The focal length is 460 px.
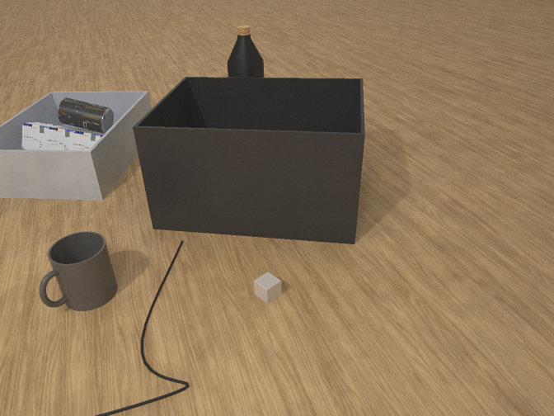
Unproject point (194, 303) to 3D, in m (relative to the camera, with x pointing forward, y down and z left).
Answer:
(0.732, 0.154, 0.133)

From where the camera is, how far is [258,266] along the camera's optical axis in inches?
31.84

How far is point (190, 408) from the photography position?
1.884 feet

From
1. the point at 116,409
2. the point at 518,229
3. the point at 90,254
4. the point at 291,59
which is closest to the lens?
the point at 116,409

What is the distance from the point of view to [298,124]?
1060 mm

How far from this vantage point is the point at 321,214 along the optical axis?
833mm

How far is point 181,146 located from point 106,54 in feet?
5.34

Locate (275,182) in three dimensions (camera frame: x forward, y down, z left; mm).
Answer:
(812, -45, 3)

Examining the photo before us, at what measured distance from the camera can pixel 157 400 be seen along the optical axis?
582mm

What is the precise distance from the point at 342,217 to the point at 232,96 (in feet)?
1.35

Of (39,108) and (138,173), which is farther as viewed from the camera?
(39,108)

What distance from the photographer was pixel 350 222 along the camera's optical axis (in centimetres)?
83.4

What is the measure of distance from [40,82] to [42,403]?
1.57 m

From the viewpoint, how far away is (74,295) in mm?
700

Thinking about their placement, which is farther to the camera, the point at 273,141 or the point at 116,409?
the point at 273,141

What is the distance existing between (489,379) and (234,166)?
500 mm

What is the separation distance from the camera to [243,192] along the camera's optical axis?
32.78 inches
